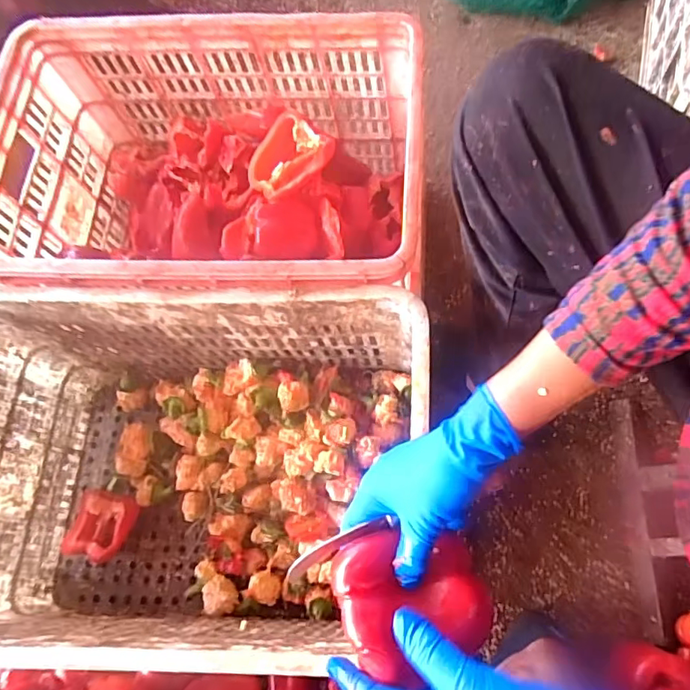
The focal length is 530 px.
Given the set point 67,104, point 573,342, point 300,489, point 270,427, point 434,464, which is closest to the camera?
point 573,342

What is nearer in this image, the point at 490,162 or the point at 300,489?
the point at 490,162

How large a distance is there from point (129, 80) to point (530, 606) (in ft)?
2.910

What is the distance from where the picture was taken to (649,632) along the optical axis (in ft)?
1.949

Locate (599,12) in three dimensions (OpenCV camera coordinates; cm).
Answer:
(49.2, -62.8, 100.2)

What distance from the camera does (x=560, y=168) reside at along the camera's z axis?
0.390 meters

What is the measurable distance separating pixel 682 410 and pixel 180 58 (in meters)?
0.734

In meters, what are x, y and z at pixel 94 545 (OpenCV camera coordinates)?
(-0.317, 0.264, 0.726)

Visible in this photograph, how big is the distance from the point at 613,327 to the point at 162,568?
675 mm

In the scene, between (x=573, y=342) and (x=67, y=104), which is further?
(x=67, y=104)

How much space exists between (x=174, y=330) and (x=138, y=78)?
0.386m

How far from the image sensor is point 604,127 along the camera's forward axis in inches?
14.84

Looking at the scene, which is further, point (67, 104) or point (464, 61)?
point (464, 61)

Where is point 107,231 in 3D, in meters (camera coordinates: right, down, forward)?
(-0.356, -0.169, 0.903)

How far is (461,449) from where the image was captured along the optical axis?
0.341m

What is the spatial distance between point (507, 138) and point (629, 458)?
49.0cm

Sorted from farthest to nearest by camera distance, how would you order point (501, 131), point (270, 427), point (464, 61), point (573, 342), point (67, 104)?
point (464, 61)
point (67, 104)
point (270, 427)
point (501, 131)
point (573, 342)

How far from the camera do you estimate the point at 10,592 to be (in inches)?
27.59

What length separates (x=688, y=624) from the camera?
1.831 feet

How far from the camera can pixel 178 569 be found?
735 mm

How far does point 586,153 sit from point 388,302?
0.774ft

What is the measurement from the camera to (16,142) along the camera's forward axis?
741 millimetres

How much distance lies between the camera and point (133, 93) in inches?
32.45
